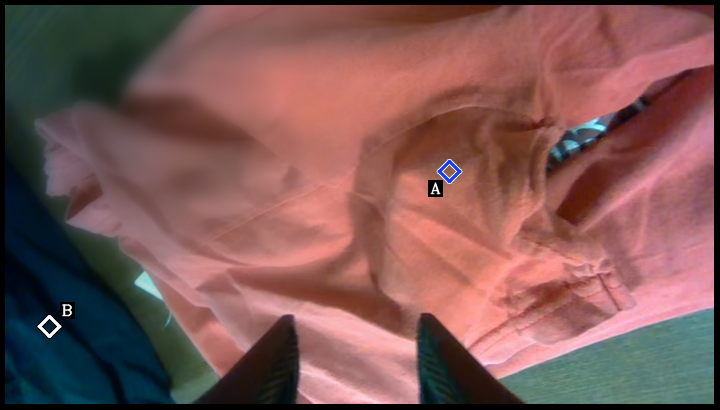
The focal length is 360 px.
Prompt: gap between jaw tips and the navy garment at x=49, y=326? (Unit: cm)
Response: 23.9

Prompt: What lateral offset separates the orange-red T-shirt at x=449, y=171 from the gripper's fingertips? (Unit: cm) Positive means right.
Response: 3.7

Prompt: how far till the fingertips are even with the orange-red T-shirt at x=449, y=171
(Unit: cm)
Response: 6.6

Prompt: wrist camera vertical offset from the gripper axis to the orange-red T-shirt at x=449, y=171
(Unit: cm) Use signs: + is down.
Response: -2.0

